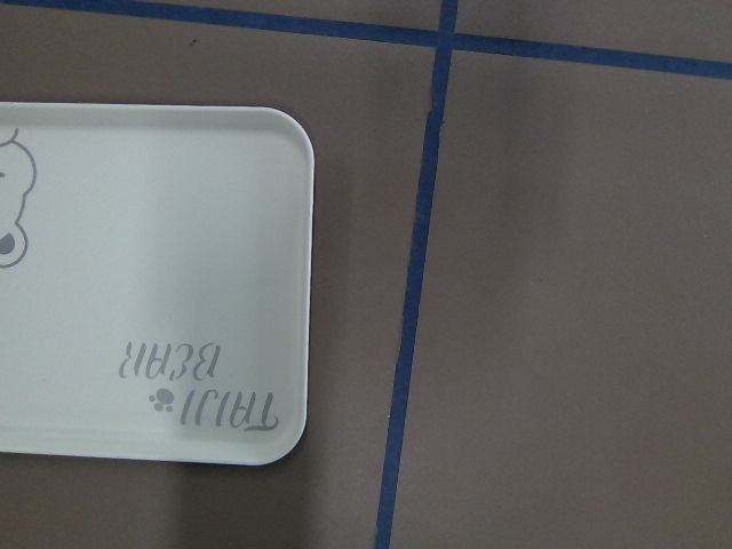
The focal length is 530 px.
Any idea how far the surface at x=4, y=283 is from the surface at x=15, y=42?
A) 15.6 cm B) 6.8 cm C) 4.4 cm D) 10.3 cm
A
Give the depth of the surface at x=360, y=486 relative to the camera.
A) 34.2 cm B) 74.9 cm
A
Guess how far the surface at x=709, y=247 is from the lens.
A) 66.5 cm B) 33.2 cm C) 47.0 cm
B
